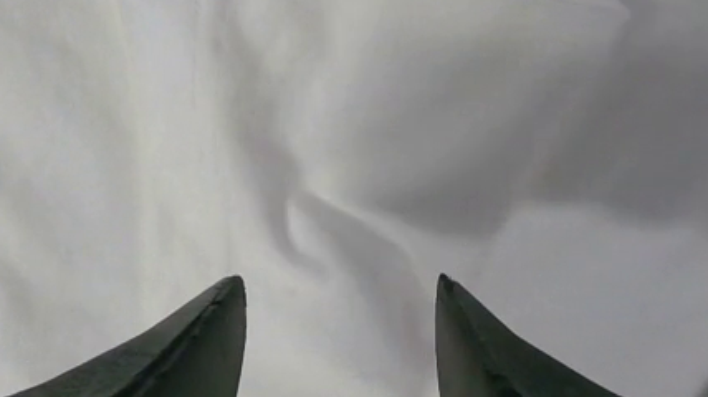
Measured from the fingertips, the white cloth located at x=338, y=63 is 6.4 centimetres away.
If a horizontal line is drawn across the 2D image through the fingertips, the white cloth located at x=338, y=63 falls above it.
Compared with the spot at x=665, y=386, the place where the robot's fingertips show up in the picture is higher.
